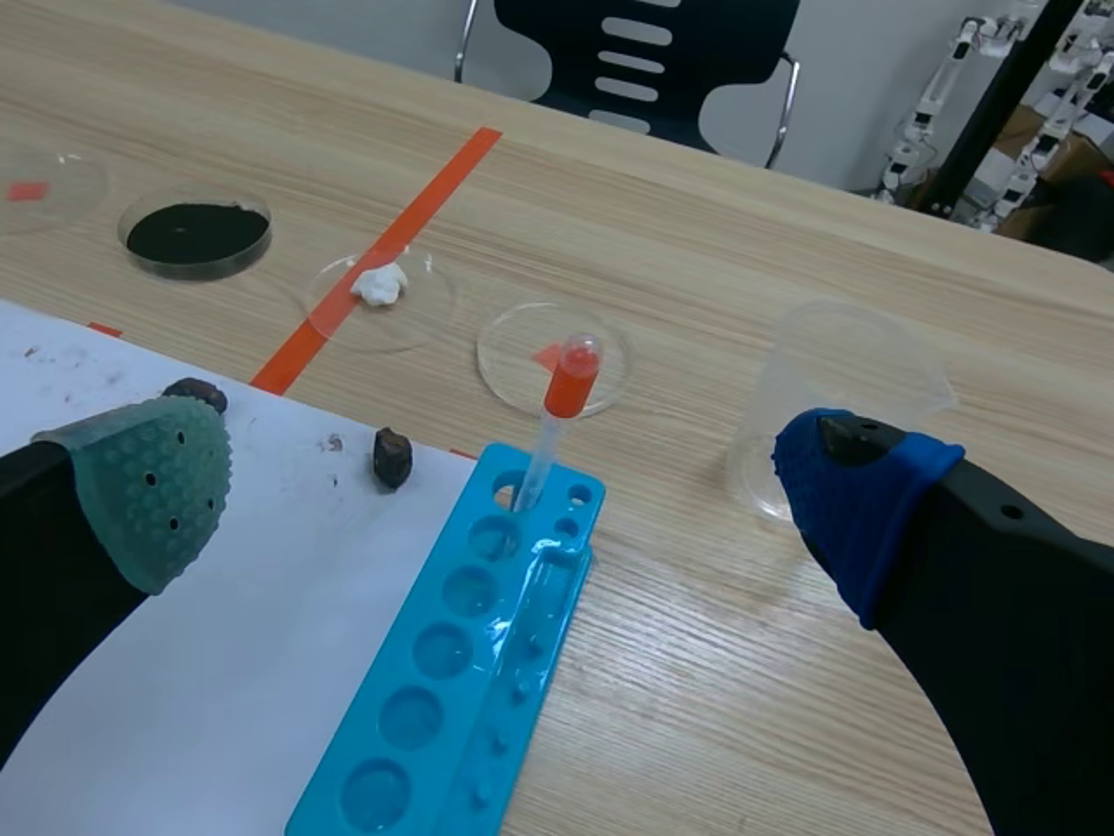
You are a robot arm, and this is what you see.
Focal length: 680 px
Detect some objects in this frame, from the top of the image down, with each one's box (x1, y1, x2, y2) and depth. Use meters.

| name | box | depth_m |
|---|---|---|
| black chair | [494, 0, 801, 167] | 1.098 |
| cardboard box | [966, 106, 1111, 240] | 1.661 |
| clear petri dish | [0, 143, 110, 235] | 0.449 |
| clear petri dish | [118, 185, 272, 280] | 0.433 |
| black powder | [125, 204, 270, 266] | 0.431 |
| clear petri dish | [305, 246, 456, 354] | 0.420 |
| white cotton ball | [352, 263, 409, 307] | 0.412 |
| white paper sheet | [0, 301, 473, 836] | 0.263 |
| clear plastic beaker | [726, 301, 956, 521] | 0.326 |
| clear petri dish | [477, 303, 632, 416] | 0.409 |
| plastic dropper | [512, 334, 602, 512] | 0.194 |
| dark rock | [162, 378, 228, 415] | 0.343 |
| dark rock | [372, 428, 413, 489] | 0.327 |
| blue test tube rack | [285, 444, 604, 836] | 0.200 |

